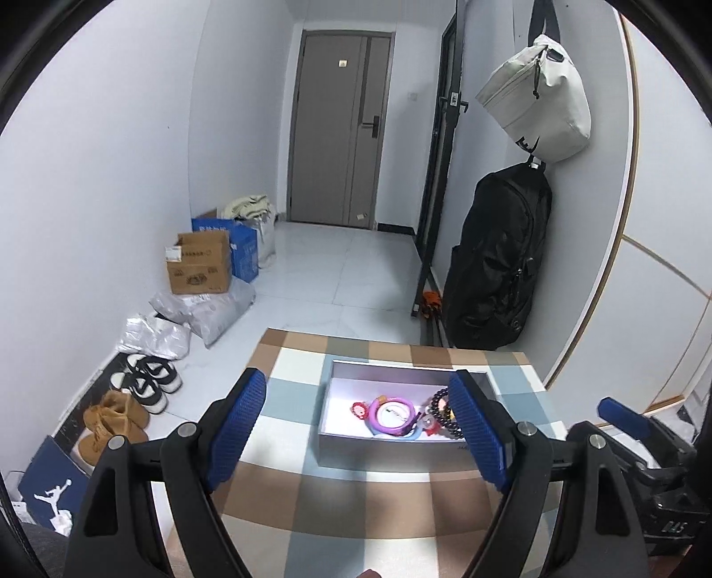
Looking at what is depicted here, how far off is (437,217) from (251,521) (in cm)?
108.8

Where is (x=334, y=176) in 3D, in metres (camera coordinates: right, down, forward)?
(-0.186, -1.165, 2.322)

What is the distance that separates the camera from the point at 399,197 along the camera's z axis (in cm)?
238.2

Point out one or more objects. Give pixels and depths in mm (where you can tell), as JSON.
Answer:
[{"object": "checked tablecloth", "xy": [356, 503], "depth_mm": 203}, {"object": "small red charm", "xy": [358, 410], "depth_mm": 300}, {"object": "black backpack", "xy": [499, 258], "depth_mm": 496}, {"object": "door", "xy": [338, 129], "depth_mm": 2086}, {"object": "grey open box", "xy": [334, 391]}, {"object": "dark bead bracelet", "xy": [434, 411]}]

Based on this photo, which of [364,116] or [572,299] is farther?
[364,116]

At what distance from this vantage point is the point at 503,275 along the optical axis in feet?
1.658

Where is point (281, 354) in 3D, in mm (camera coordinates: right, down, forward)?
(-105, 72, 373)

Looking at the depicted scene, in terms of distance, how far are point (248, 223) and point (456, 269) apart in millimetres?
1136

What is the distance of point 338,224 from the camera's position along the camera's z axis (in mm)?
2558

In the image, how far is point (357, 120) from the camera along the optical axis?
6.673 ft

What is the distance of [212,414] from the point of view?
0.075 metres

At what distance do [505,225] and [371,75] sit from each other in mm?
2279

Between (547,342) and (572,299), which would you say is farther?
(547,342)

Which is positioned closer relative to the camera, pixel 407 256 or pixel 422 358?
pixel 422 358

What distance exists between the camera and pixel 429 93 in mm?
1841

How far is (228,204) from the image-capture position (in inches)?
59.61

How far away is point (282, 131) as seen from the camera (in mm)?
2063

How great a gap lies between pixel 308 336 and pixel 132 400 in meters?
0.631
